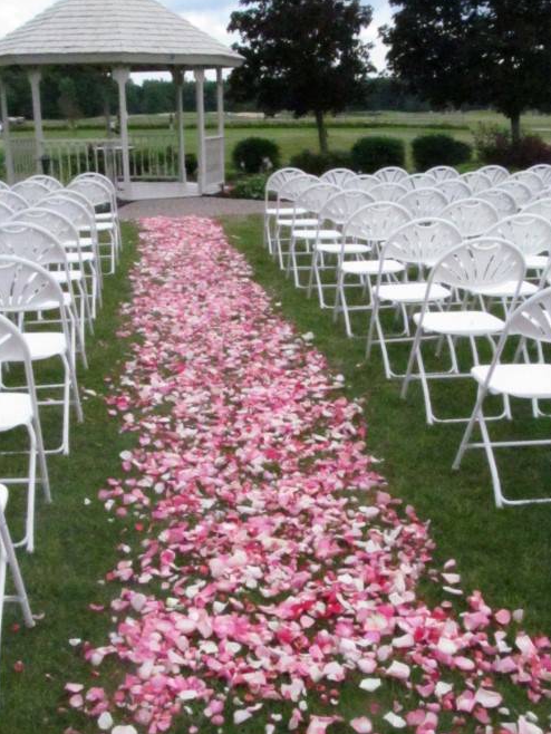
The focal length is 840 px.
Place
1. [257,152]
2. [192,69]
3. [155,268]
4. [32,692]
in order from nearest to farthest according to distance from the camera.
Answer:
[32,692], [155,268], [192,69], [257,152]

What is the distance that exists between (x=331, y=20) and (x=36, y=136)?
898cm

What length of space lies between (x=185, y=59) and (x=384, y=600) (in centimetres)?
1610

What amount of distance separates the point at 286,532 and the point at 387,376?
2.40 meters

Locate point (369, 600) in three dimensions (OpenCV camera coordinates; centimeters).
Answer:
(37, 92, 328)

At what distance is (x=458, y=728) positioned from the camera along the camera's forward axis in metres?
2.61

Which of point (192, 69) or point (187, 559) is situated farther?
point (192, 69)

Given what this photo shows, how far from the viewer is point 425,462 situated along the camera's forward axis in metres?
4.58

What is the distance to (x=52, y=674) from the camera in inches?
112

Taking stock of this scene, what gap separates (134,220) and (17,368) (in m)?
9.27

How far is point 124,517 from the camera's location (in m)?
3.97

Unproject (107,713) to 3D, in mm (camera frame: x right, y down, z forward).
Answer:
(-534, 1102, 2622)

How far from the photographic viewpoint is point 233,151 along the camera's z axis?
24.3 m

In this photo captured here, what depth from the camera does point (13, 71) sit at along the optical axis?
751 inches

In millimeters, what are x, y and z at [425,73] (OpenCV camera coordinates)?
(3713, -7261, 21354)

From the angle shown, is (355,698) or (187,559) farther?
(187,559)

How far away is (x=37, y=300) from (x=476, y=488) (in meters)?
2.52

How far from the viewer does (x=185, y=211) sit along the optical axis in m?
16.4

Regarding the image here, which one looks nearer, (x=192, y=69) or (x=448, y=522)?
(x=448, y=522)

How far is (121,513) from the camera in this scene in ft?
13.1

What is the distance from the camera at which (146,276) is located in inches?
395

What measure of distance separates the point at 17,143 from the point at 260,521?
51.9 feet

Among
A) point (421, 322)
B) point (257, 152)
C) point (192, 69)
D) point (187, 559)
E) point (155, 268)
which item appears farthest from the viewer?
point (257, 152)
